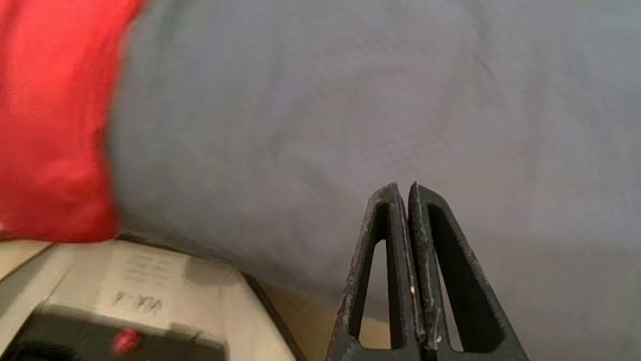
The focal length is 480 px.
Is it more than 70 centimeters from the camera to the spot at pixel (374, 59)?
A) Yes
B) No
B) No
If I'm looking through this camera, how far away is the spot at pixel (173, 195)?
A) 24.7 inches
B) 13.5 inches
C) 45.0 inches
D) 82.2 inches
B) 13.5 inches
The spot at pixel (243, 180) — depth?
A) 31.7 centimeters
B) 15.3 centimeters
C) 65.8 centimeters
A) 31.7 centimeters
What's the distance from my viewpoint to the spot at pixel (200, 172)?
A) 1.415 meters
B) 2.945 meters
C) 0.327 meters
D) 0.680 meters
C) 0.327 meters
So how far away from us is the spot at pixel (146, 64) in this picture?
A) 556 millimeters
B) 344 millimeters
B) 344 millimeters
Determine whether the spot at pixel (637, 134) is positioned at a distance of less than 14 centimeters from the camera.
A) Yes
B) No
B) No
